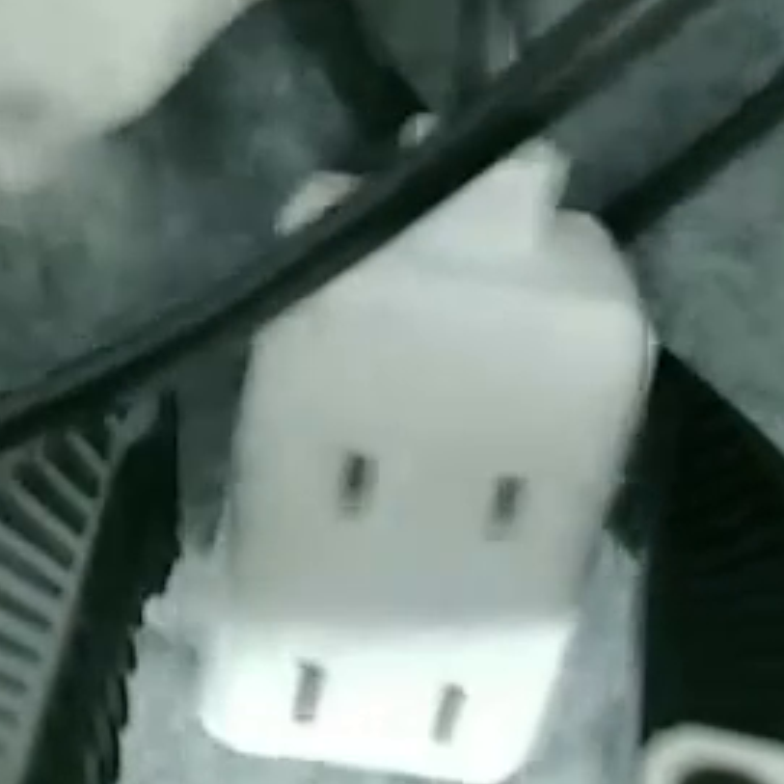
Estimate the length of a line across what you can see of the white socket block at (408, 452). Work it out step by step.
Physical size ≈ 2.9 cm
Endpoints: (242, 417), (613, 496)
Size in pixels = √((613 − 242)² + (496 − 417)²) = 379 px
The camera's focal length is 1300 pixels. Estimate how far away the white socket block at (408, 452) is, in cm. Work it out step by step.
Depth = focal length × physical size / size in pixels = 1300 × 2.9 / 379 = 9.9 cm
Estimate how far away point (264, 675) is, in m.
0.108
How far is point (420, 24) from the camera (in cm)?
10.9
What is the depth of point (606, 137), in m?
0.111
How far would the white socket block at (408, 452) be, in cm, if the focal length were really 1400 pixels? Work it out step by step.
Depth = focal length × physical size / size in pixels = 1400 × 2.9 / 379 = 10.7 cm
